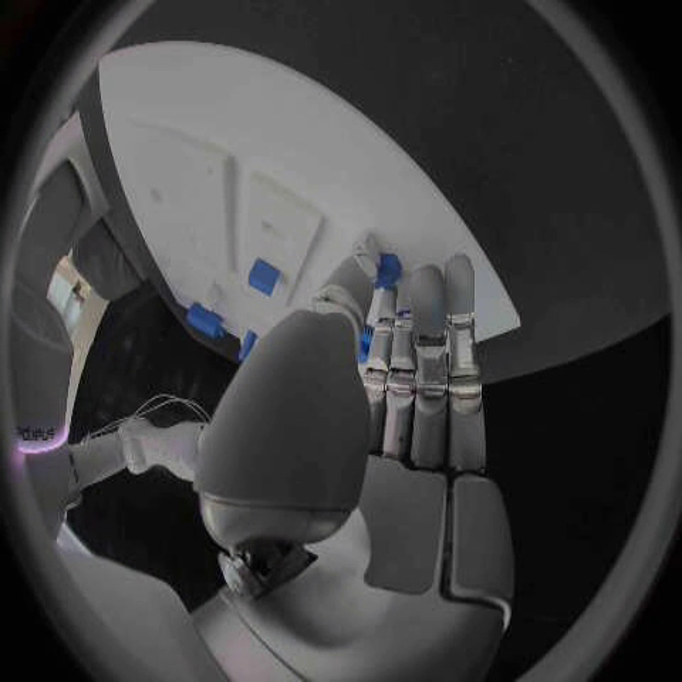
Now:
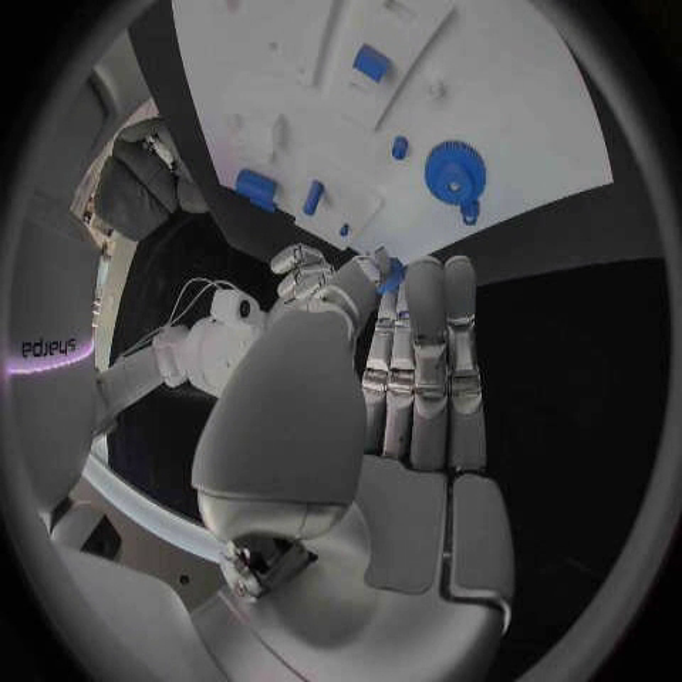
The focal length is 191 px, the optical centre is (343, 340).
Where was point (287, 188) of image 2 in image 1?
[231, 322]
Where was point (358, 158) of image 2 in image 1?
[279, 321]
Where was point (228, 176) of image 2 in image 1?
[182, 300]
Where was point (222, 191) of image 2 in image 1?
[179, 307]
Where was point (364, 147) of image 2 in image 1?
[281, 316]
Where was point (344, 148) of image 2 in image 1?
[267, 313]
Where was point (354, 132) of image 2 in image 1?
[271, 306]
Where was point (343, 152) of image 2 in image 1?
[266, 316]
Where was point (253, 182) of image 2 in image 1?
[202, 318]
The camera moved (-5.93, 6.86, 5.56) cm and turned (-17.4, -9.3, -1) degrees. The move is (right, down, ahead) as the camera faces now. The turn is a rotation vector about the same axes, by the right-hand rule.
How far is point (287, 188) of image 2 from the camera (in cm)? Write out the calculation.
Match in image 1: (231, 322)
Lens distortion: too large to triangulate
Depth ≈ 25.2 cm
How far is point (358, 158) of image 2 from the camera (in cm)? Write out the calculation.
Match in image 1: (279, 321)
Lens distortion: small
With the camera's turn undone = (279, 321) rotated by (17.4, 9.3, 1) degrees = (309, 260)
Shift in y = 260 - 158 = 102 px
Pixels from centre = 260 - 340 = -80 px
Depth = (focal length * move down - pixels from centre * move ahead) / shift = (191 * 6.86 - (-80) * 5.56) / 102 = (1310.26 - (-444.8)) / 102 = 1755.06 / 102 = 17.2 cm
